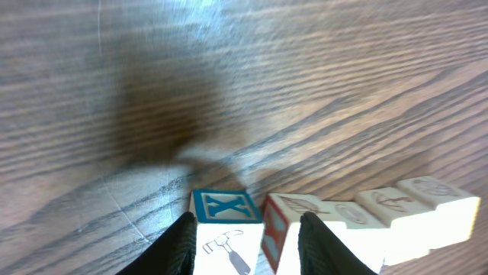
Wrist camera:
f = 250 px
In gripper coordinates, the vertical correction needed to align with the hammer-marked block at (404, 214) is 2.3 centimetres down.
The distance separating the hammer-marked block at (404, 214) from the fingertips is 9.5 centimetres.
